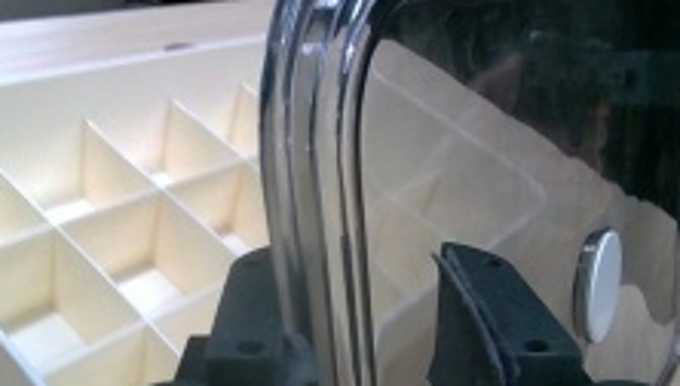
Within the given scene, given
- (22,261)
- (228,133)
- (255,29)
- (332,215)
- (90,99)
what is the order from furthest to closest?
1. (255,29)
2. (228,133)
3. (90,99)
4. (22,261)
5. (332,215)

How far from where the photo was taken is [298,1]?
0.287ft

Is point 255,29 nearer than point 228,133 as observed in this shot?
No

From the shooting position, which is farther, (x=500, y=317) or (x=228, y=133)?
(x=228, y=133)

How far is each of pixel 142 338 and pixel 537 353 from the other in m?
0.202

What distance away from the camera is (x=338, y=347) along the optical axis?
8.6 cm

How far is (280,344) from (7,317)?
245mm

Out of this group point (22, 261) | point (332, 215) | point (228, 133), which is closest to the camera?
point (332, 215)

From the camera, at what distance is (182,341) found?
0.868ft

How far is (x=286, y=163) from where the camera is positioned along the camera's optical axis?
0.085 m

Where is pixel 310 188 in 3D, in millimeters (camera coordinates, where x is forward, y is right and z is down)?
(85, -4, 0)

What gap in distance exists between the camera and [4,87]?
0.294 meters

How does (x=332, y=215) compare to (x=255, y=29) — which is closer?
(x=332, y=215)

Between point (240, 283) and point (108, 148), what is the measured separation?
25.9cm

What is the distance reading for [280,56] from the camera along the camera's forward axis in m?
0.085

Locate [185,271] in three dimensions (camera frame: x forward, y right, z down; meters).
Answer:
(0.322, -0.076, 0.039)

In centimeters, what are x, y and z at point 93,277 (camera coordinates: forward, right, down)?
(26.6, -10.1, 3.5)

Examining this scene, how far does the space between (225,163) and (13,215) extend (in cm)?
10.6

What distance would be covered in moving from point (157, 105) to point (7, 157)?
3.60 inches

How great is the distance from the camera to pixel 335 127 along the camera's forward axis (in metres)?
0.085

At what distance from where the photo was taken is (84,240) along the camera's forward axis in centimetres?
29.2

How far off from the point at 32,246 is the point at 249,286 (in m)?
0.209

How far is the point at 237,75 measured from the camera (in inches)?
16.52
